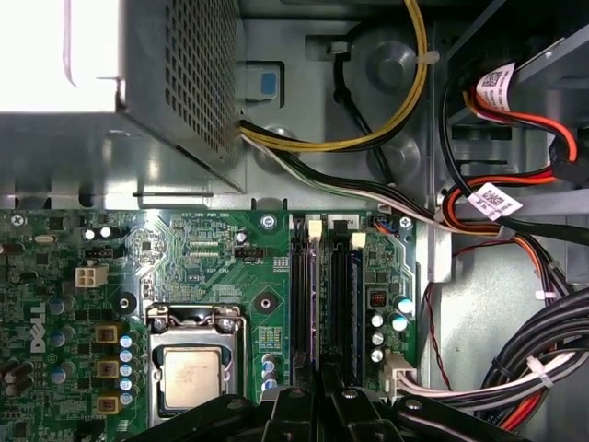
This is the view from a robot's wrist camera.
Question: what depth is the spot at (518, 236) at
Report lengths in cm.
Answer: About 16.8 cm.

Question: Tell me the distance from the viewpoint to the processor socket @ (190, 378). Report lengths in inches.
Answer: About 7.4 in.

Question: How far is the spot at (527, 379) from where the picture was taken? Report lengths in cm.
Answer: About 14.1 cm.

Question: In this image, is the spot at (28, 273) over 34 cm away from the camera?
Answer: No.

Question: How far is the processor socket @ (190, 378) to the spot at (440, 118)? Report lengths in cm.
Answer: About 17.1 cm.

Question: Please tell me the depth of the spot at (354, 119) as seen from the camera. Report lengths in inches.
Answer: About 8.0 in.

